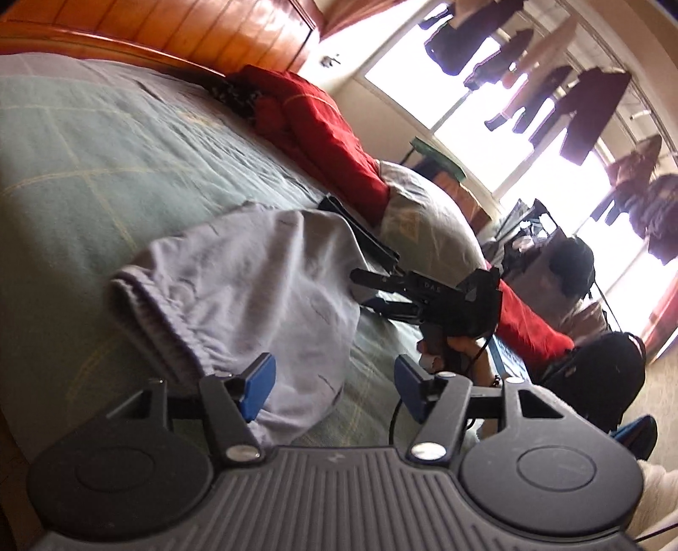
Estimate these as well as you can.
Find the distance between pixel (304, 49) and the camera. Answer in a sentence. The depth is 117.6 centimeters.
Is pixel (360, 377) less than 20 centimeters away from where the picture was taken? no
How far is pixel (295, 184) from me, looking through this camera? Answer in a sentence. Its depth is about 64.9 centimeters.
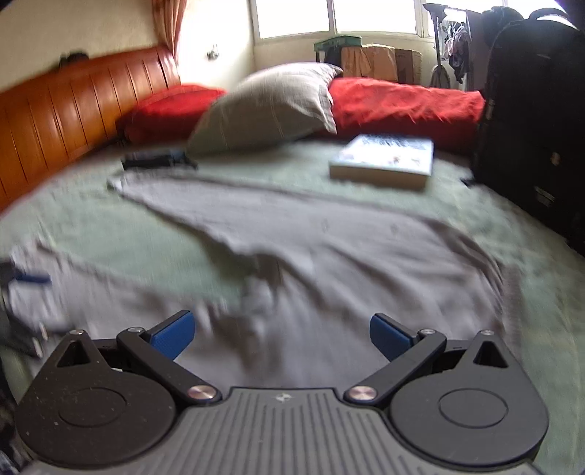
Find the distance between pixel (170, 286) and the camera. Answer in a sentence. The depth is 27.2 centimeters.
Is pixel (177, 110) less than 150 centimeters away from where the picture was taken? yes
How far is pixel (114, 351) from me, looking through this camera? Answer in a sentence. Its depth is about 7.4 centimeters.
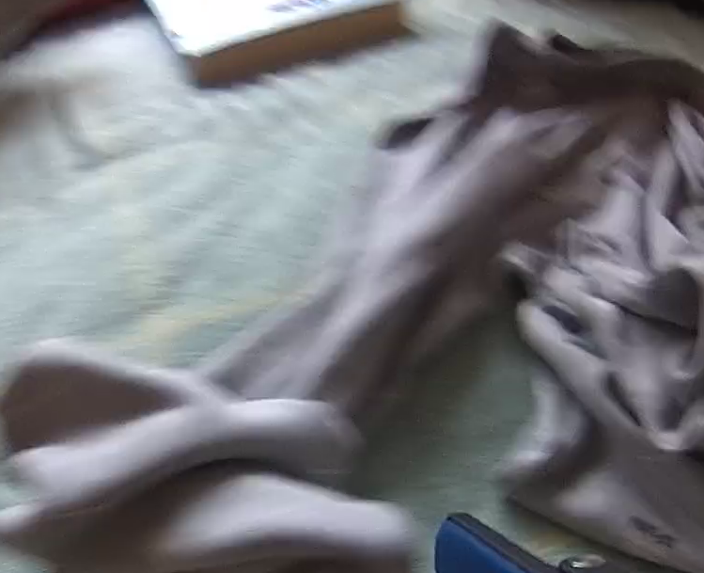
Find the distance between pixel (522, 405) and the camera. Answer in a sentence. The depth is 26.9 centimeters.
Is pixel (32, 411) less than 30 centimeters away from where the picture was taken? yes
How far is pixel (3, 482) from me, looking through this camera? Answer in a sentence. Its depth is about 25.2 centimeters.
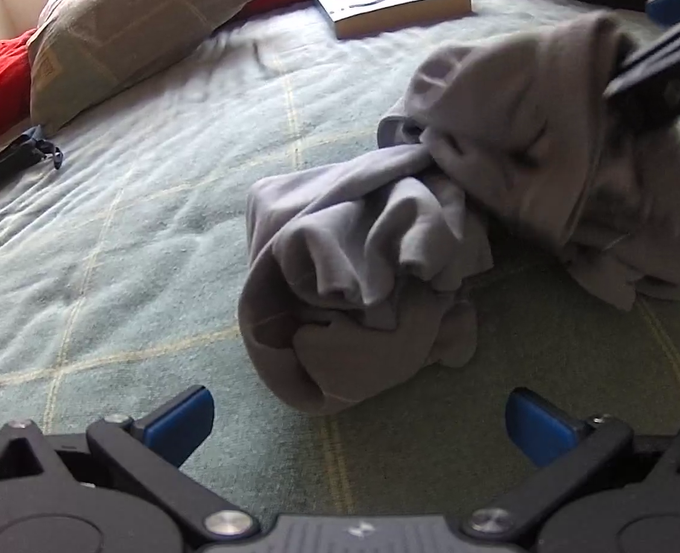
Find the distance between pixel (47, 281) and the camera. Answer in a sentence. The depth is 29.1 centimeters.
Is pixel (501, 157) less than 10 centimeters away from where the picture was taken? no
How far is pixel (138, 490) from me, looking through this camera? Answer in a sentence. Its depth is about 7.1 centimeters.
